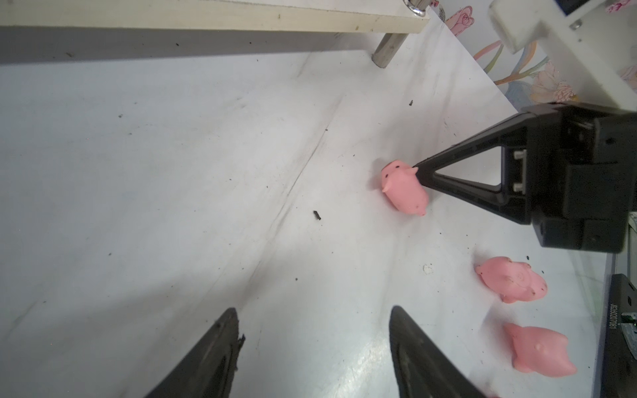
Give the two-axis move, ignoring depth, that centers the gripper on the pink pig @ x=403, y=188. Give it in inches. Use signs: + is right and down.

[3.0, -0.3]

